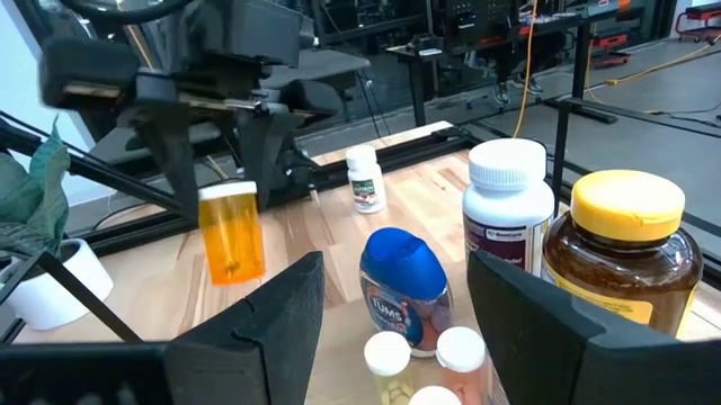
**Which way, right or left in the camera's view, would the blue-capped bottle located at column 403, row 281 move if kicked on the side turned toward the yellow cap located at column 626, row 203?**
left

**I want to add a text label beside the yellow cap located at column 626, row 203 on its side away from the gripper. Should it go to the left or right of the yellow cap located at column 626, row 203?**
right

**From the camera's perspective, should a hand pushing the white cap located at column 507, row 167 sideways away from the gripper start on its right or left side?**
left

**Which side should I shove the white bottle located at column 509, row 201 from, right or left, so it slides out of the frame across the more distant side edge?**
right

